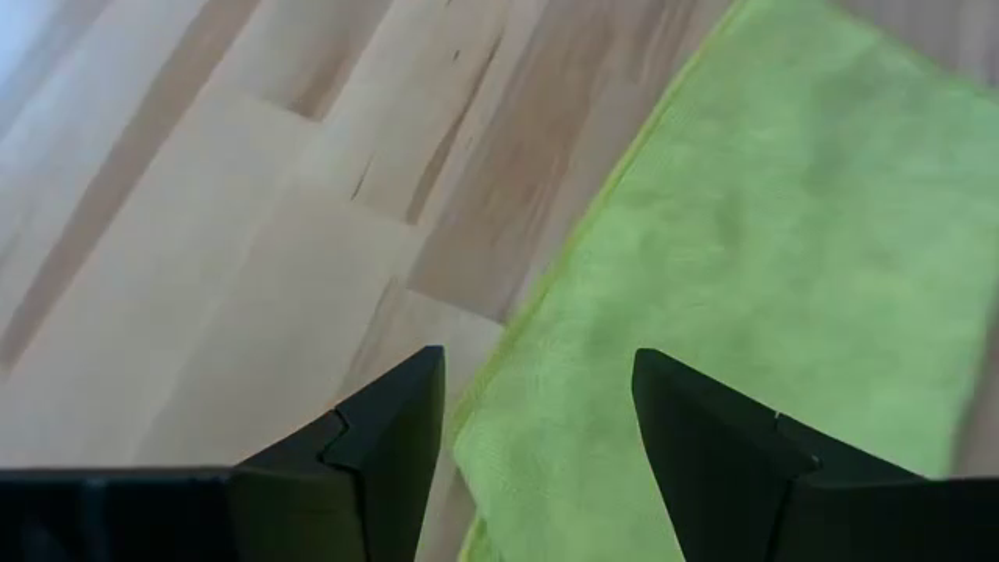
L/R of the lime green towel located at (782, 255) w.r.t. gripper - right
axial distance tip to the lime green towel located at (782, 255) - 9.9cm
